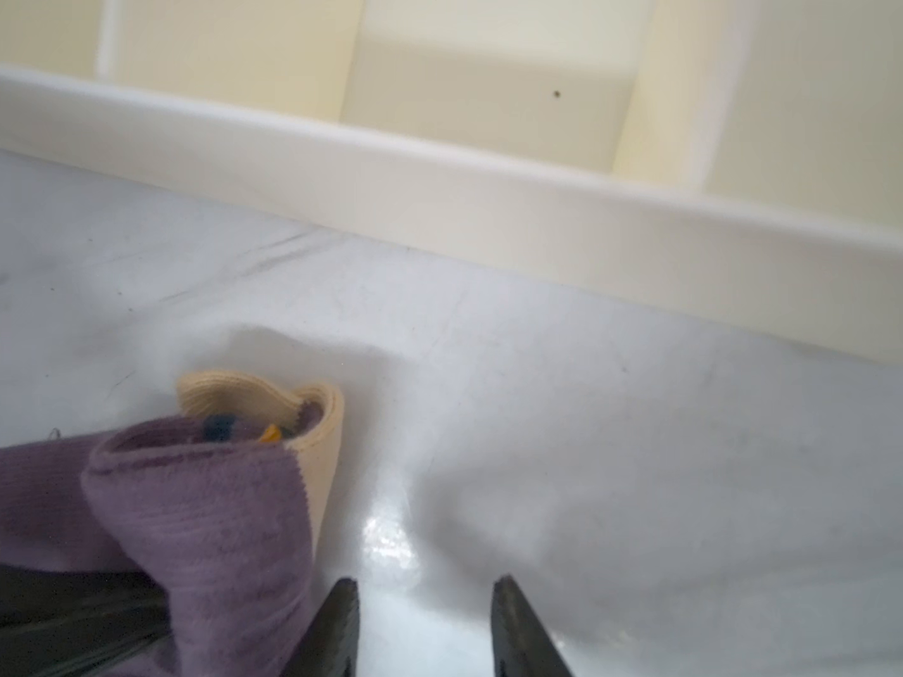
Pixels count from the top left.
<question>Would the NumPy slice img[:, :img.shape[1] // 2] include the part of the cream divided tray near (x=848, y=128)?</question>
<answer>no</answer>
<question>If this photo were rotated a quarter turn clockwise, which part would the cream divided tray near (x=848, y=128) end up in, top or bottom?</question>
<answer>bottom</answer>
